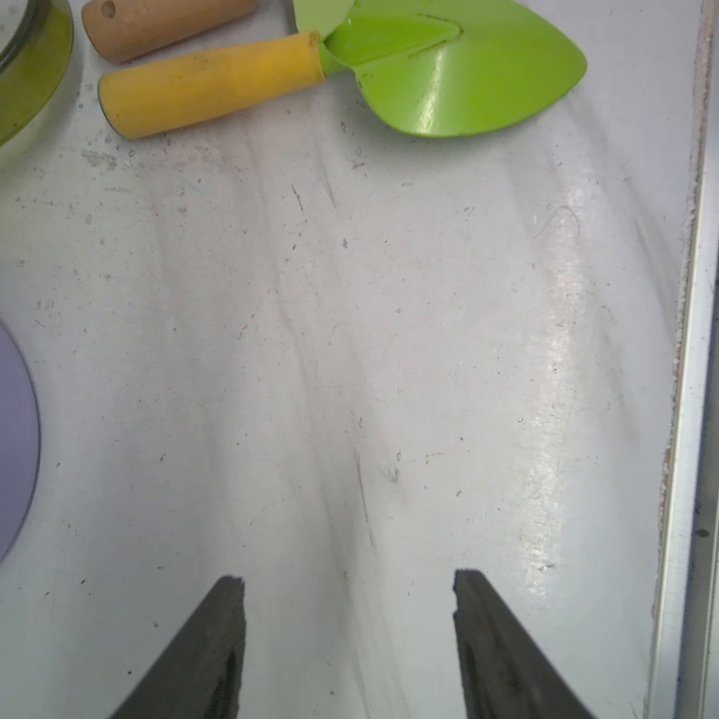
[request] A list of the two items meant to run from left to right was accidentally written right to left. Which item heads that mistaken list, the bright green trowel or the wooden handle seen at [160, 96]?
[reply] The bright green trowel.
[request] If the arm on the image's right takes whichever of the two is further right, which does it take, the bright green trowel or the wooden handle?
[reply] The bright green trowel.
